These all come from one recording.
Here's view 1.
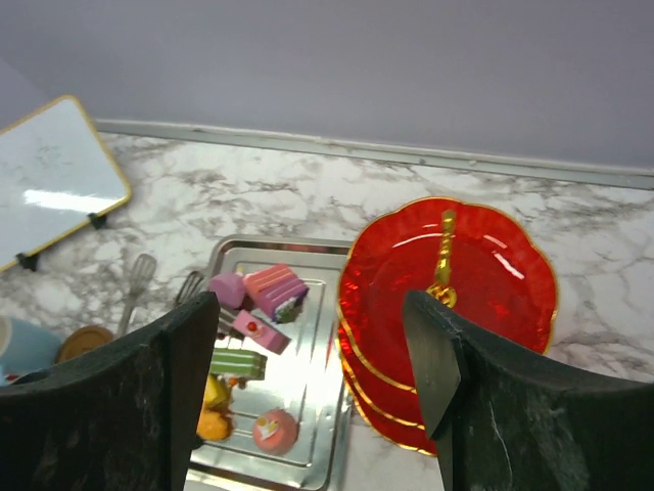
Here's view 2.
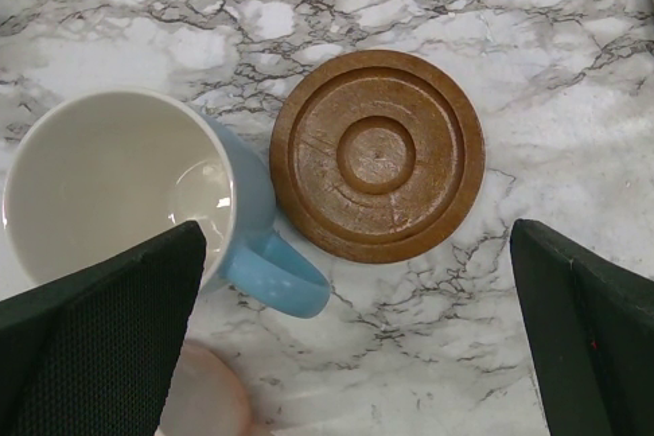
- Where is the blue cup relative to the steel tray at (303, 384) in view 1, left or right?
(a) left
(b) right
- (a)
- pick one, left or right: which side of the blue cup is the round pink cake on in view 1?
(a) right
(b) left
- (a)
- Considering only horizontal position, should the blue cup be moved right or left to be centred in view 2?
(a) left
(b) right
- (b)
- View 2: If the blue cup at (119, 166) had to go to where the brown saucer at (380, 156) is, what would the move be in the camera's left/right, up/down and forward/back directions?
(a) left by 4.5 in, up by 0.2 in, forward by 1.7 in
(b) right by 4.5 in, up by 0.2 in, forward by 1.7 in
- (b)
